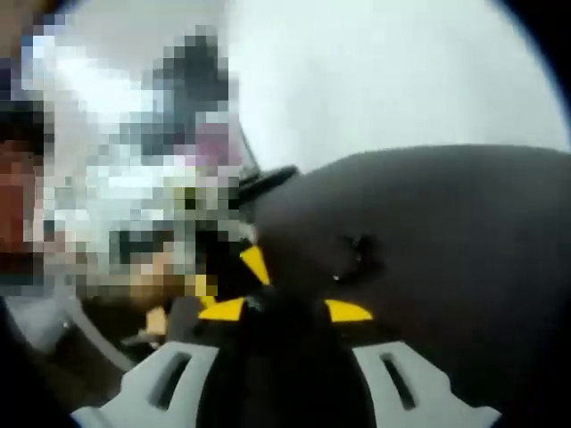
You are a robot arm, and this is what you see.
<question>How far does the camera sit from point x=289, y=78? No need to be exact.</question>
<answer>around 73cm</answer>
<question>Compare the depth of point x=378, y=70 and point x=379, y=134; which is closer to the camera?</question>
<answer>point x=378, y=70</answer>
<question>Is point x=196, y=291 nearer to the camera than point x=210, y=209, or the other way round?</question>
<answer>point x=196, y=291</answer>
